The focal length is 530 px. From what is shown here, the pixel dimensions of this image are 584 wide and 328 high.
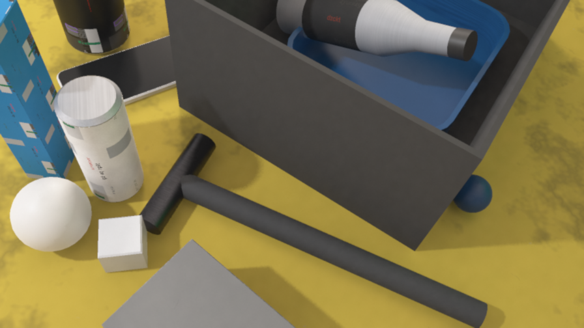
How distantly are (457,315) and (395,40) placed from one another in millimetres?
276

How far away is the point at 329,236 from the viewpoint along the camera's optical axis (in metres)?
0.502

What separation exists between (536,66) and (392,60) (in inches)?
7.63

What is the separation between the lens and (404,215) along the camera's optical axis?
1.616ft

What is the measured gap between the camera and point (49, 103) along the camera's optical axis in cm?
47.2

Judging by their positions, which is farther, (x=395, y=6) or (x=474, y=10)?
(x=474, y=10)

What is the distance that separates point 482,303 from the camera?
48.0 centimetres

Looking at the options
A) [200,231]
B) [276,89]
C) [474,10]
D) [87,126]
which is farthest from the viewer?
[474,10]

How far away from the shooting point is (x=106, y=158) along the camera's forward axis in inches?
17.96

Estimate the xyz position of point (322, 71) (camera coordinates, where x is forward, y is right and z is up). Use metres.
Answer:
(0.416, 0.024, 0.073)

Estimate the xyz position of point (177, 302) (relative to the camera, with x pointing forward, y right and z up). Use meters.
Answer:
(0.404, -0.087, -0.106)

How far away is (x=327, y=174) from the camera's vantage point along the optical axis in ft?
1.703

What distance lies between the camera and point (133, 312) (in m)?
0.397

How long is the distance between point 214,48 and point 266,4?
0.189m

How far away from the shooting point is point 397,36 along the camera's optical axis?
1.774ft

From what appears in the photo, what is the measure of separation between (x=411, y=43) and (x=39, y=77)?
35.1cm

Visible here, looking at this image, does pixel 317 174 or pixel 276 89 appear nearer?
pixel 276 89

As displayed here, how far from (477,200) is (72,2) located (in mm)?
464

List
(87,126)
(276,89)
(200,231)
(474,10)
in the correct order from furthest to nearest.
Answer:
(474,10) > (200,231) > (276,89) > (87,126)

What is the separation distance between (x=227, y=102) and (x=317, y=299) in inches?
8.28

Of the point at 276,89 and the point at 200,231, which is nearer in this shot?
the point at 276,89

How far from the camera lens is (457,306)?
0.476m

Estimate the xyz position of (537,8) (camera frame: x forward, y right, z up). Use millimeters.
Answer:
(700, 325, 206)
